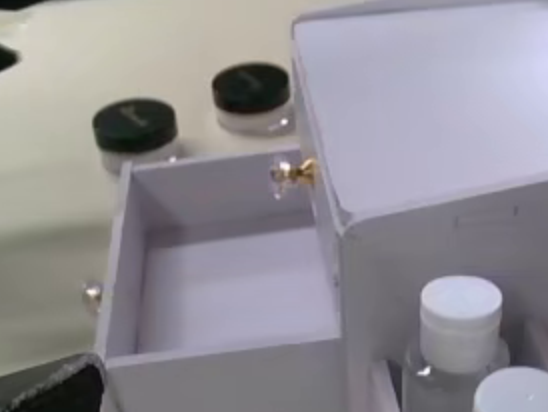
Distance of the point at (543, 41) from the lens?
roughly 33.5 cm

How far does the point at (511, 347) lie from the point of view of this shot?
roughly 26.9 cm

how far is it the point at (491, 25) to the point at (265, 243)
roughly 15.0 cm

